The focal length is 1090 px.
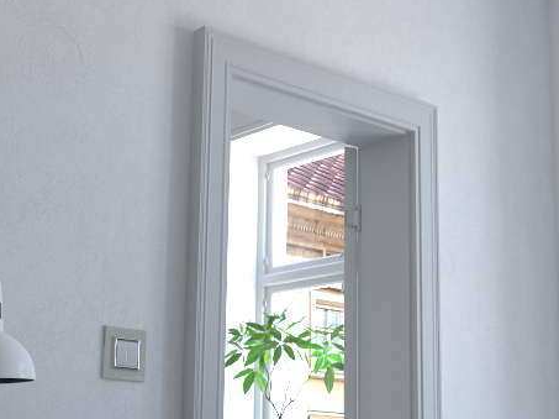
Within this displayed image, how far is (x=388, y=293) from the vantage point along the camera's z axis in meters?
3.45

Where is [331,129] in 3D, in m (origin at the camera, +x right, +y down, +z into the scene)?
(0.16, -0.25, 3.46)

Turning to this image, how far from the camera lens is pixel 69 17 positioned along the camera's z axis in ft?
8.95

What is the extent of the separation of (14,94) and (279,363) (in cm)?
319

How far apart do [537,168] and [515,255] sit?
0.37 meters

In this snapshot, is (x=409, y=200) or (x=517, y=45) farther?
(x=517, y=45)

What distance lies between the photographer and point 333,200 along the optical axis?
543 cm

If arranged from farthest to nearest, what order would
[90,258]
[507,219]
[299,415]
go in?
1. [299,415]
2. [507,219]
3. [90,258]

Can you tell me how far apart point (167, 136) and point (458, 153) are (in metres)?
1.21

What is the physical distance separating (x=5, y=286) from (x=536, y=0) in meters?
2.50

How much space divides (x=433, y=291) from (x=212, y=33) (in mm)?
1077

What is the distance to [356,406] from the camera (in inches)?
137

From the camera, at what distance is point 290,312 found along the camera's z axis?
5.53 m

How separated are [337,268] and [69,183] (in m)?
2.75

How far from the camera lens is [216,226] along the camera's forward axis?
2.88 metres

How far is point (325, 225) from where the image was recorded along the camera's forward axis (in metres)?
5.45

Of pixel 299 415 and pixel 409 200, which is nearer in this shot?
pixel 409 200

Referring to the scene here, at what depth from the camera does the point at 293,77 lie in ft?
10.4

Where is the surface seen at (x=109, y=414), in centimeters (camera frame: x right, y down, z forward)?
(-41, 50, 261)

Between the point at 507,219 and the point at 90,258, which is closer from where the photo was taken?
the point at 90,258

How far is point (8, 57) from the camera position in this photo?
259 cm

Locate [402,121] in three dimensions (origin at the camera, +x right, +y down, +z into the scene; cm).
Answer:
(38, -27, 346)

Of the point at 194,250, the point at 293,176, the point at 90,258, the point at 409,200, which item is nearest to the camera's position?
the point at 90,258
